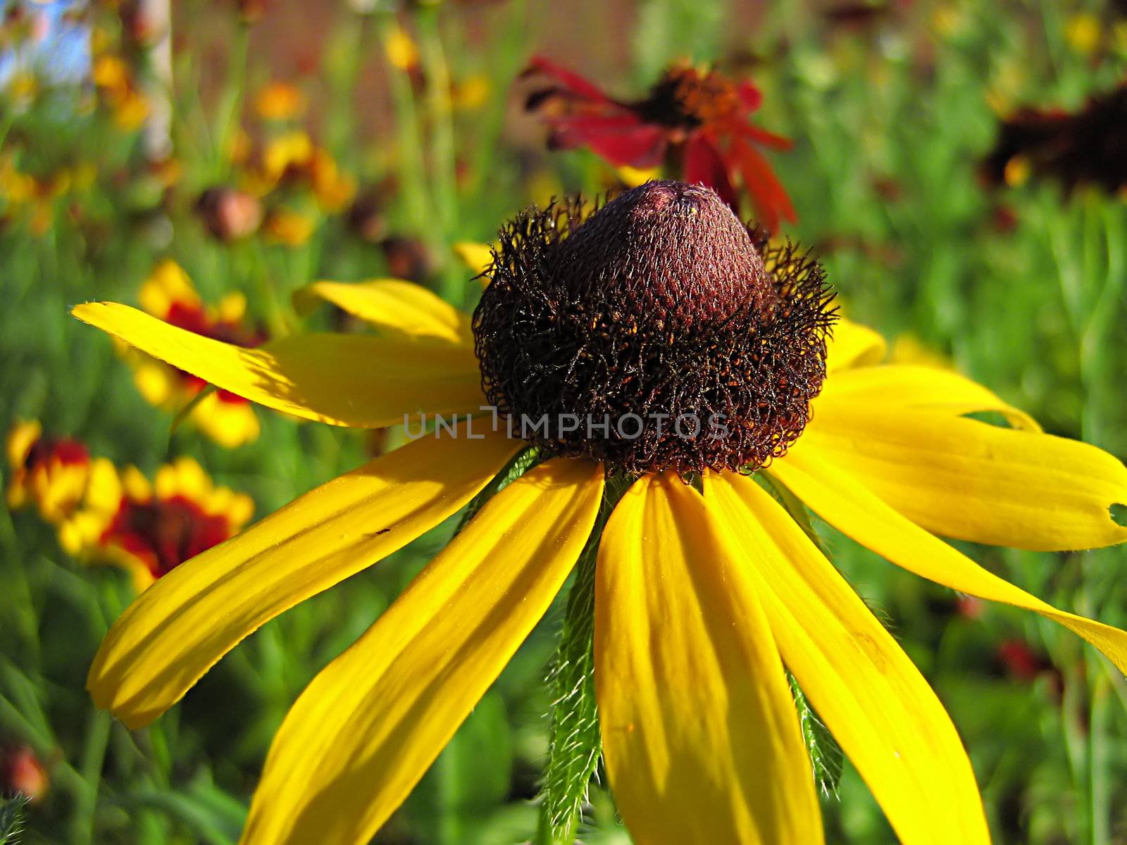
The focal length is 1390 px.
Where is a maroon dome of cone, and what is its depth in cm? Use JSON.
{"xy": [653, 334], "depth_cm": 8.5}
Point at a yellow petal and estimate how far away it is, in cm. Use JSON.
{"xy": [281, 567], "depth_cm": 8.0}
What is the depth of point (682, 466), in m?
0.09
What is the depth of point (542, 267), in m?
0.09
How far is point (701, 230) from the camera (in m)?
0.09
